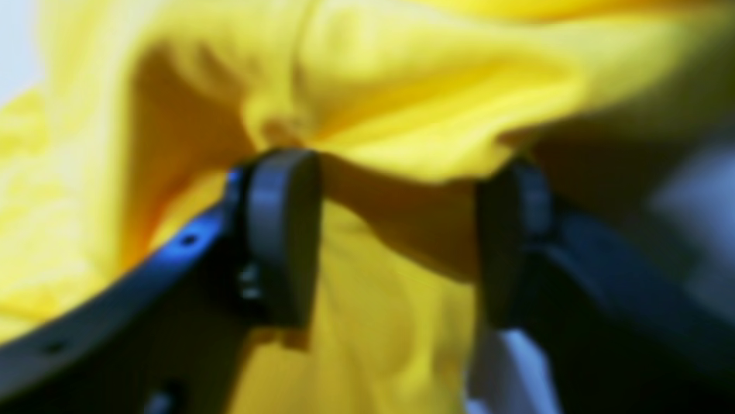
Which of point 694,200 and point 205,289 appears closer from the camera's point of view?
point 205,289

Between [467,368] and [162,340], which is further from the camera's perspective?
[467,368]

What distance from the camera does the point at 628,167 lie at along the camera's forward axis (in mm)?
115

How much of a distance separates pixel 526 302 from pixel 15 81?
1.212 feet

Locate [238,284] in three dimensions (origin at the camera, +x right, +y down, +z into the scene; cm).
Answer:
(-2.7, 1.7, 9.2)

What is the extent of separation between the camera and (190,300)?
7.7 cm

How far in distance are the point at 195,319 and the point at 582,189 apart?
10.3cm

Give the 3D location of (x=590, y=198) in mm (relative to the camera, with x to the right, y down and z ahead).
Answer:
(63, -2, 116)

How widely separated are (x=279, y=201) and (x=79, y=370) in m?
0.042

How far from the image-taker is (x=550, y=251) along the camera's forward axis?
7.5 centimetres

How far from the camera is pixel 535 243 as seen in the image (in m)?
0.078

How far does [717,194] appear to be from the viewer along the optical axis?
0.116 meters

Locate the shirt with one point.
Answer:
(400,64)

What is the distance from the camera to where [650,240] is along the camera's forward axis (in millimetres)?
119

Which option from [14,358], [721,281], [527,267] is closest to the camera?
[14,358]

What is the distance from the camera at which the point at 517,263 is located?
0.083 m

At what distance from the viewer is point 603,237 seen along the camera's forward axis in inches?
2.93

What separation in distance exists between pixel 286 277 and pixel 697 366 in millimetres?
71
